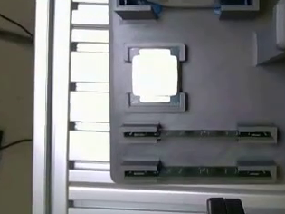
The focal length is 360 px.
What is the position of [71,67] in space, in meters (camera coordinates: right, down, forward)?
(-0.071, -0.040, 0.376)

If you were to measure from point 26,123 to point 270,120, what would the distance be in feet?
3.525

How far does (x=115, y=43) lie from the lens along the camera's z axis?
35.6 centimetres

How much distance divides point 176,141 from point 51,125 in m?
0.132

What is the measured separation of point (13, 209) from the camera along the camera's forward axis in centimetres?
130.4

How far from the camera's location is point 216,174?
13.54 inches

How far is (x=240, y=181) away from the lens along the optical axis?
1.126ft

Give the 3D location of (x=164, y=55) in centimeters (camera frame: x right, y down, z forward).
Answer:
(2.1, -4.9, 33.5)

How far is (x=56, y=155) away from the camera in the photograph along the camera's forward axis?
383mm

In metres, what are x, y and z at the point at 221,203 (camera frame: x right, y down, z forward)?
(0.032, 0.040, 0.144)

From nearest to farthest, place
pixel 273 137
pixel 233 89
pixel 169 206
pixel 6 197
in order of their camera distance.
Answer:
pixel 273 137 < pixel 233 89 < pixel 169 206 < pixel 6 197

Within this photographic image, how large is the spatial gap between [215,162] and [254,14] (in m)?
0.144

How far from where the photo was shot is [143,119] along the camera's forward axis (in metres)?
0.352

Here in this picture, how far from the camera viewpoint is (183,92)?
34.4 cm

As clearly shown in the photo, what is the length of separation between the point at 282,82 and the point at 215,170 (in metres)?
0.108

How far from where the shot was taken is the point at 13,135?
1286 mm

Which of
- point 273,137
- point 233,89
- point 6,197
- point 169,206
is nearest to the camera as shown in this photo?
point 273,137

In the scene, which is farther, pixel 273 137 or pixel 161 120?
pixel 161 120

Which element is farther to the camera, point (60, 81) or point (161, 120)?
point (60, 81)

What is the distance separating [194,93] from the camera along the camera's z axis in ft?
1.123

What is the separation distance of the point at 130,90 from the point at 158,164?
76 millimetres

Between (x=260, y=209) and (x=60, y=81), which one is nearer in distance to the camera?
(x=260, y=209)

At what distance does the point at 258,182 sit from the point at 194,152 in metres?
0.070
